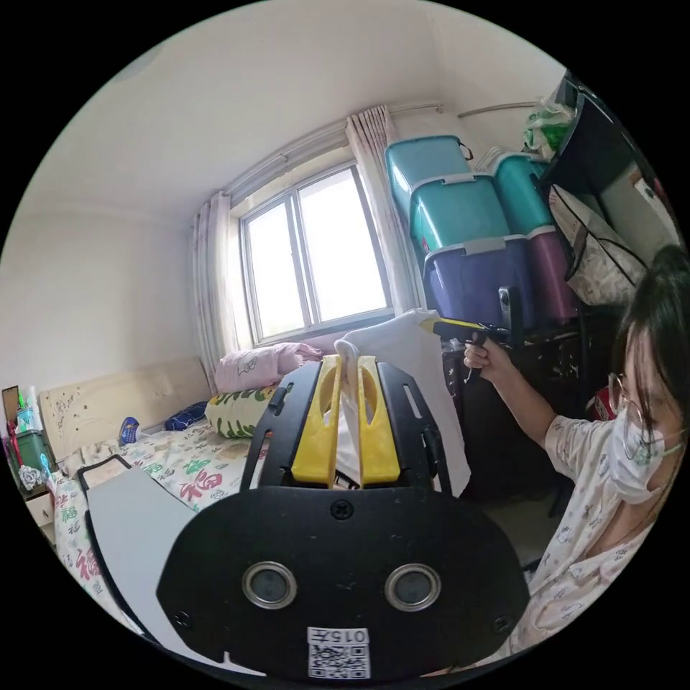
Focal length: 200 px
<question>Which of the two, the point at (x=323, y=177) or the point at (x=248, y=252), is further from the camera?</question>
<answer>The point at (x=248, y=252)</answer>
<question>What's the range from the camera to the point at (x=192, y=432)? (in m)</question>
<answer>1.8 m</answer>
<question>What distance is the point at (x=389, y=309) from the camera at? (in m)</question>
<answer>1.9 m</answer>
<question>Tell me how far into the scene the point at (x=278, y=264) sits, measured from the camera. (in m)</question>
<answer>2.5 m</answer>
<question>Is it the point at (x=266, y=385) or the point at (x=259, y=208) that's farther from the camera?</question>
<answer>The point at (x=259, y=208)</answer>
